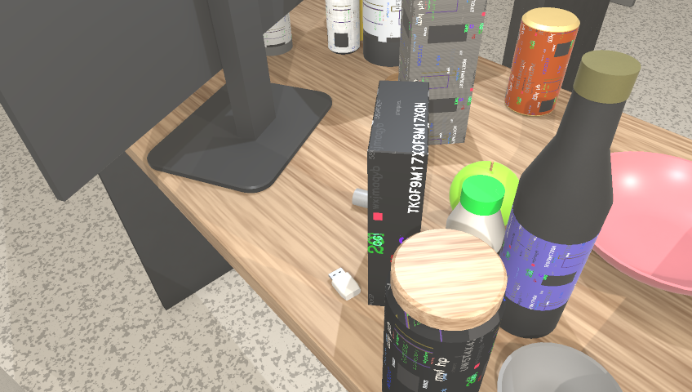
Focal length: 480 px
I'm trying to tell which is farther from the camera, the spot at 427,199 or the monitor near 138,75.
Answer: The spot at 427,199
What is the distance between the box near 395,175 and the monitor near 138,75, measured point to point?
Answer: 26.1 cm
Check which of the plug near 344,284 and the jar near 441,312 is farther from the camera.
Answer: The plug
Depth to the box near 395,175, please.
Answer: 32.4 cm
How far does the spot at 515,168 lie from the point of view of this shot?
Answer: 56.1 cm
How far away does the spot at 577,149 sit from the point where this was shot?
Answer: 29.0 cm
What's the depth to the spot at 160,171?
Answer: 57.6 cm
